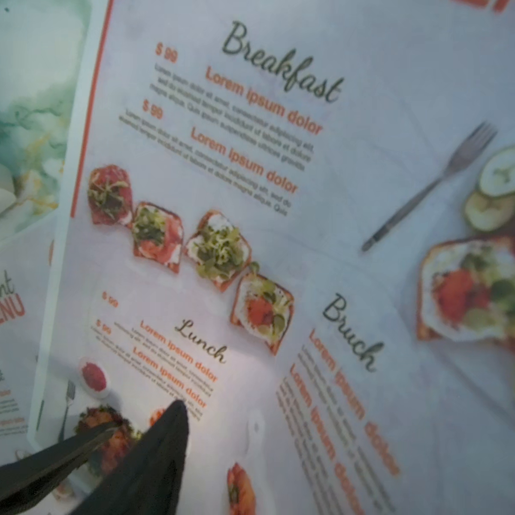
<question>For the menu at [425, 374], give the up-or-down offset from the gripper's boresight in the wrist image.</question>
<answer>Up 1.5cm</answer>
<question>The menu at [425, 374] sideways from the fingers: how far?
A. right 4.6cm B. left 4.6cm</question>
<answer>A</answer>
